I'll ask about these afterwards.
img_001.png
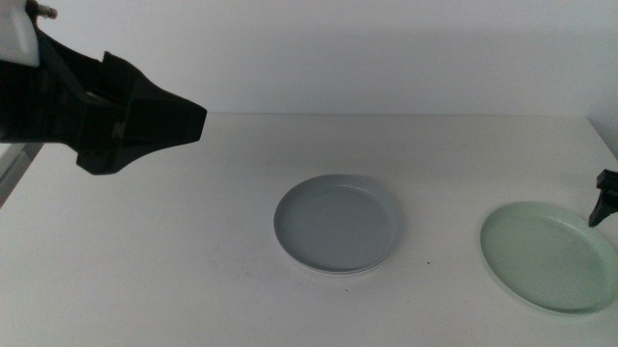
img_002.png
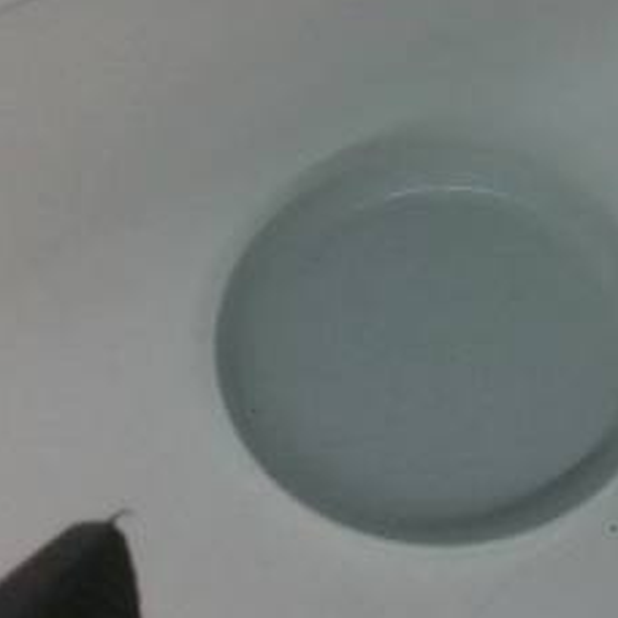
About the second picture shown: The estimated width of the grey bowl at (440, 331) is 0.187 m.
